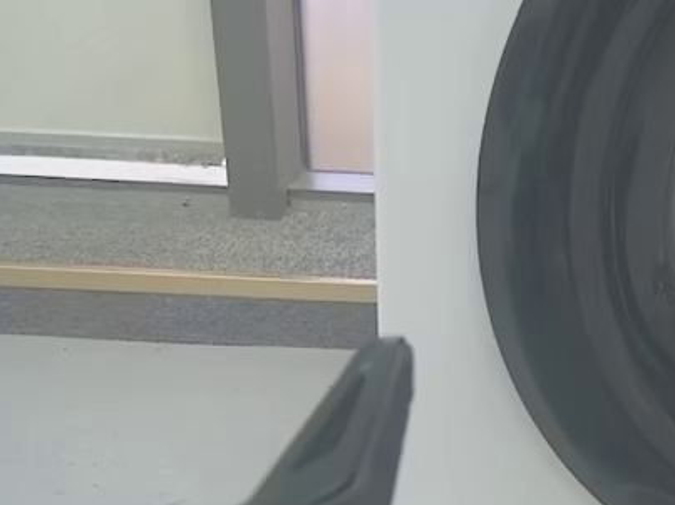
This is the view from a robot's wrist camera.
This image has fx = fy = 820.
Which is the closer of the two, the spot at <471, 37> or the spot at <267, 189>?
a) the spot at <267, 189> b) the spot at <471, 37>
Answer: b
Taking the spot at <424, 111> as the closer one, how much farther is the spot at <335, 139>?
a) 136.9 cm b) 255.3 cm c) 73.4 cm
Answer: c
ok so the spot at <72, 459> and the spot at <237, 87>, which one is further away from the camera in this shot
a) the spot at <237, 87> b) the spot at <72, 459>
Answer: a
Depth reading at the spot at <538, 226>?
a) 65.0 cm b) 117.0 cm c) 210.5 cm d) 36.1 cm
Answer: d
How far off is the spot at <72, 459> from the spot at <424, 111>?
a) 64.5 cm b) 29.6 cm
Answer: a
